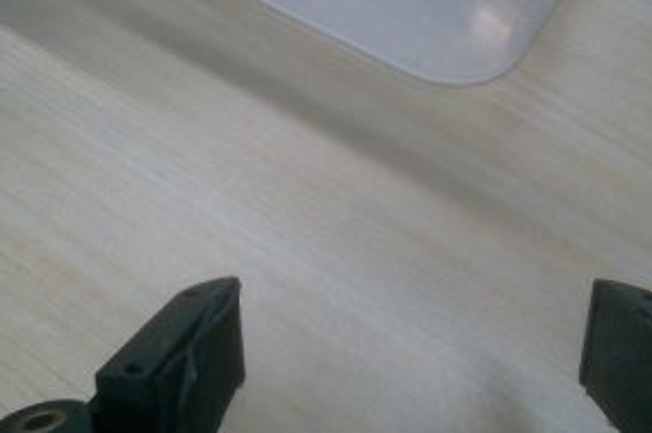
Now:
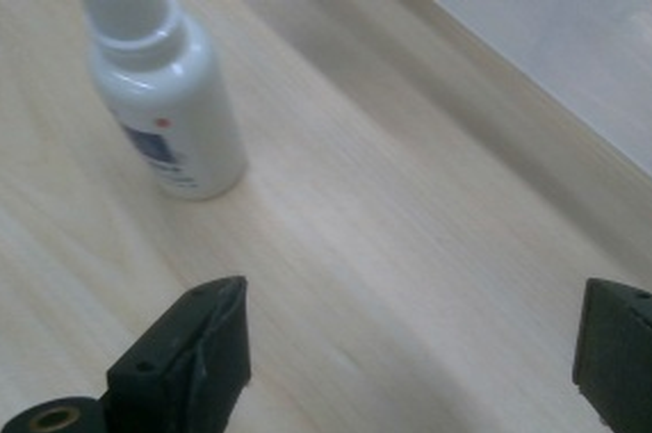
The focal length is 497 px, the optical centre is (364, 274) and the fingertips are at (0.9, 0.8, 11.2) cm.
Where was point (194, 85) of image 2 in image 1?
out of view
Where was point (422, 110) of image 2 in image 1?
[131, 45]
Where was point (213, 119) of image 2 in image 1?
out of view
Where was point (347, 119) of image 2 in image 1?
[43, 70]
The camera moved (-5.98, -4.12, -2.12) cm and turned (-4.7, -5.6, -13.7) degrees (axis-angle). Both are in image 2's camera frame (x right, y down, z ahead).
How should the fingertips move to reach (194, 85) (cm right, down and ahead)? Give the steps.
Match in image 1: out of view, so can't triangulate
Depth by eye ~ 11.9 cm
Right of the camera = (x - centre x) * depth / focal length = (194 - 364) * 11.9 / 497 = -4.1 cm
Down from the camera = (y - centre y) * depth / focal length = (85 - 274) * 11.9 / 497 = -4.5 cm
From the fingertips = (right, down, depth) - fingertips = (-4.1, -4.5, 11.9) - (0.9, 0.8, 11.2) = (-5.0, -5.3, 0.7) cm
Is that point where the fingertips would close? no
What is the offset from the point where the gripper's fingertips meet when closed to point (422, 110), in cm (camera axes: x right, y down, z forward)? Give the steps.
Match in image 1: (131, 45)
Lens distortion: small
With the camera's turn undone = (131, 45) rotated by (4.7, 5.6, 13.7) degrees = (244, -41)
Disparity in x = 244 - 422 = -178 px
Pixels from centre = 244 - 364 = -120 px
Depth = (focal length * move right - pixels from centre * move ahead) / disparity = (497 * (-5.98) - (-120) * (-2.12)) / (-178) = (-2972.06 - 254.4) / (-178) = -3226.46 / (-178) = 18.1 cm
Right of the camera = (x - centre x) * depth / focal length = (422 - 364) * 18.1 / 497 = 2.1 cm
Down from the camera = (y - centre y) * depth / focal length = (110 - 274) * 18.1 / 497 = -6.0 cm
From the fingertips = (right, down, depth) - fingertips = (2.1, -6.0, 18.1) - (0.9, 0.8, 11.2) = (1.2, -6.8, 6.9) cm
Is that point where the fingertips would close? no
